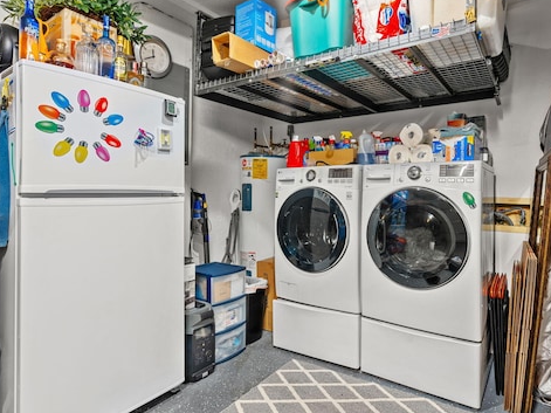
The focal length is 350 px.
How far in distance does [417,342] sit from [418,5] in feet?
6.30

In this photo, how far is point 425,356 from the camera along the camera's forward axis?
201 centimetres

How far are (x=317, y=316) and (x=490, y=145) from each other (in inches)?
72.6

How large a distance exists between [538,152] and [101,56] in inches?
112

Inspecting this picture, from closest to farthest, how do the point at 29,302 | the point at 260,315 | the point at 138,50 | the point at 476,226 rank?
the point at 29,302 → the point at 476,226 → the point at 138,50 → the point at 260,315

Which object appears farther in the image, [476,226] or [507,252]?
[507,252]

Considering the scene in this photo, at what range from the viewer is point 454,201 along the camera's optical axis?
1892 millimetres

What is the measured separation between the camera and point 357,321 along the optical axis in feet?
7.58

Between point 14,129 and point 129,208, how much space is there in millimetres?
568

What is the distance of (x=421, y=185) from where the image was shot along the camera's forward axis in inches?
78.8

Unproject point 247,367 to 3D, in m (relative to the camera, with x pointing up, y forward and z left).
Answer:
(-1.11, 2.44, 0.18)

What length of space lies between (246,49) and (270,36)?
292 millimetres

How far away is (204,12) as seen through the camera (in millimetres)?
2861

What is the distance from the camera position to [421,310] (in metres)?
2.01

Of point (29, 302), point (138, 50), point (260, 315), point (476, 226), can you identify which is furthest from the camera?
point (260, 315)

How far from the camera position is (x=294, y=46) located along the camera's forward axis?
2182 millimetres

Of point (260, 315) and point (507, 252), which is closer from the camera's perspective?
point (507, 252)

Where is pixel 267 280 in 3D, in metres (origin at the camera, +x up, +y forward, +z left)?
(-0.63, 3.01, 0.06)

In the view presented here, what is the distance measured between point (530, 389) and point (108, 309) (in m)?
2.16

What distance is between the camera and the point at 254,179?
10.4 feet

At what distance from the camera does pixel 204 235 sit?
3.04 meters

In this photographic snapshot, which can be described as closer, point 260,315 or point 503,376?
point 503,376

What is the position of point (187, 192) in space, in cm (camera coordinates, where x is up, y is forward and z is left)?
(12, 301, 73)
